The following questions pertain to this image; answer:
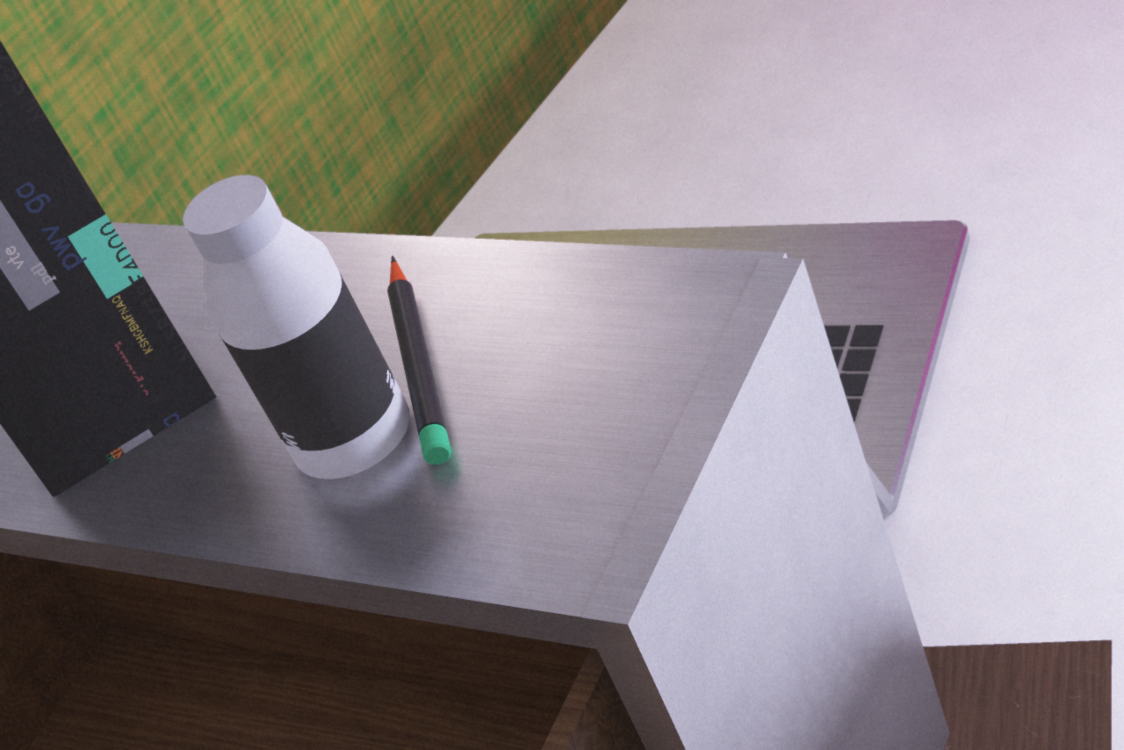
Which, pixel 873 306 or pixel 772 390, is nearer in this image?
pixel 772 390

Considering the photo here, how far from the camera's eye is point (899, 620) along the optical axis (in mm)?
822

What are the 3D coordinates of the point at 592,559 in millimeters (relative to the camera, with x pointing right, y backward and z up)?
(10, -630, -60)

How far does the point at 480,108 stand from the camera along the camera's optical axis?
1.539 meters

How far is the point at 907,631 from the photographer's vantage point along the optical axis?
0.831m

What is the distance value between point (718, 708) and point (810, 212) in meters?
0.575

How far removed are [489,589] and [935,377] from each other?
0.486 metres

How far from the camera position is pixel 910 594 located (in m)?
0.957

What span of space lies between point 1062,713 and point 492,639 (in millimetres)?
291

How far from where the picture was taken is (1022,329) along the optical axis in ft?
3.490

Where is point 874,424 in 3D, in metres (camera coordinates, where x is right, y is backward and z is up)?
(0.165, -1.031, -0.026)

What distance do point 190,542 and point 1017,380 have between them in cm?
51.0

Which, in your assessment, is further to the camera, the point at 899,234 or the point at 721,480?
the point at 899,234

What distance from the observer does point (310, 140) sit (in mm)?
1390

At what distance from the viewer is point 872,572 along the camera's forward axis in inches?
31.07

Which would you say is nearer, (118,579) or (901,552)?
(118,579)

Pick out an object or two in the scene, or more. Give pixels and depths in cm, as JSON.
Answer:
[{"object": "pen", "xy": [417, 369], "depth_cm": 71.3}]

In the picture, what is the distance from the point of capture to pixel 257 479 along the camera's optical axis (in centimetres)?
71.2
